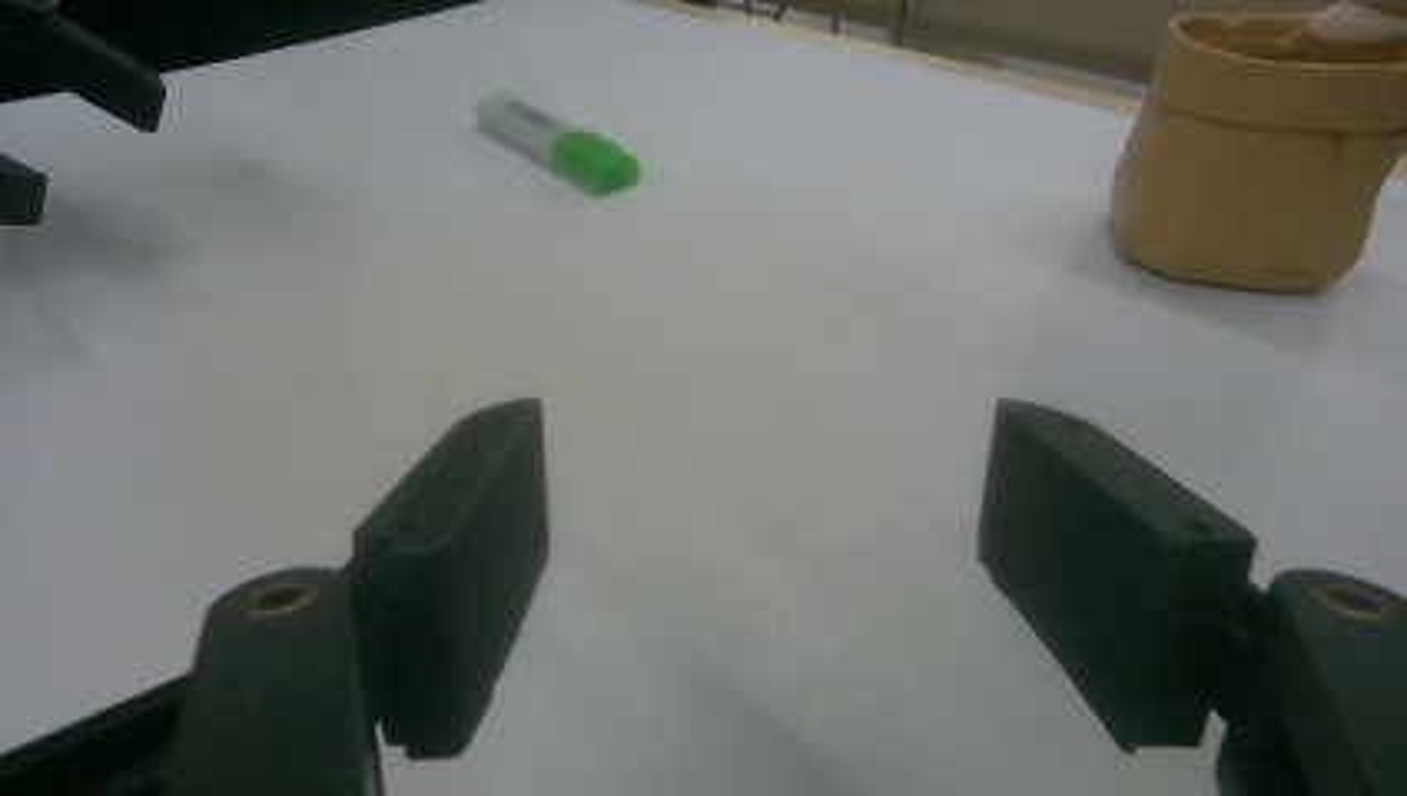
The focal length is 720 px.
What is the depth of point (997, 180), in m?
0.34
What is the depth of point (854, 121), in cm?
38.9
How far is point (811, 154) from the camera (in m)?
0.36
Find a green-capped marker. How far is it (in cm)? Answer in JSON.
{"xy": [579, 154], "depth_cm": 33.3}
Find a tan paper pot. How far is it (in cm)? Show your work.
Pixel: (1269, 140)
Edges: (1217, 283), (1297, 58)
Size in the image = sqrt((1297 - 1217)^2 + (283 - 58)^2) = 239 px
True size ≈ 7.4 cm
Distance = focal length * true size / size in the image = 720 * 7.4 / 239 = 22.3 cm
